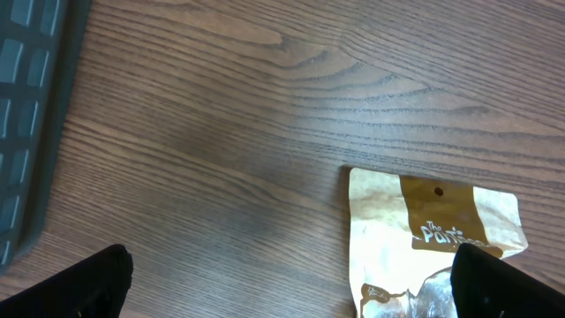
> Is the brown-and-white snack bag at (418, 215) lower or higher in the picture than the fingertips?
Higher
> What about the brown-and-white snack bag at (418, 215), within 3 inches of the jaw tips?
No
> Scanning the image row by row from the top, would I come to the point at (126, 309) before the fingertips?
No
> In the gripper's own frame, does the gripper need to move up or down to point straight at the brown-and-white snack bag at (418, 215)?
Down
